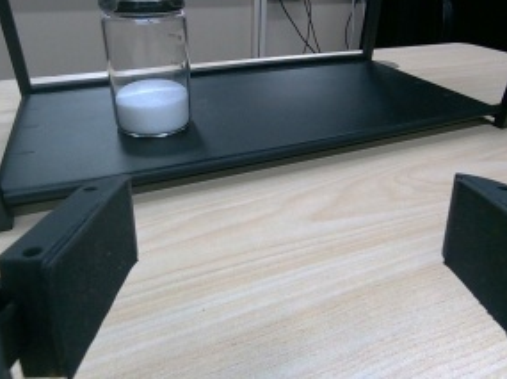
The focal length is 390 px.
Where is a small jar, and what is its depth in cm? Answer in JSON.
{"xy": [143, 24], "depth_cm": 24.2}
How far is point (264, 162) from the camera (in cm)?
26.3
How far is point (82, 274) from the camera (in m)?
0.072
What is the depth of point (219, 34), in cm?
165.2
